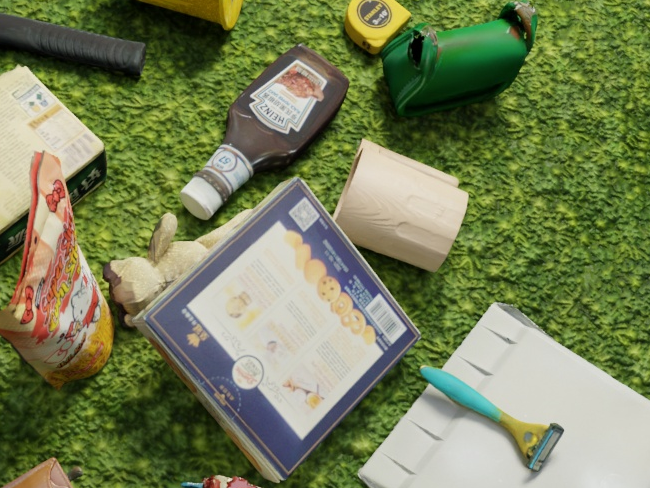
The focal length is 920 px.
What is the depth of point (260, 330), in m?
0.742
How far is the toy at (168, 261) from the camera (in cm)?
80.2
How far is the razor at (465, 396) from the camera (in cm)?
77.6
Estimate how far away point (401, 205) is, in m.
0.800
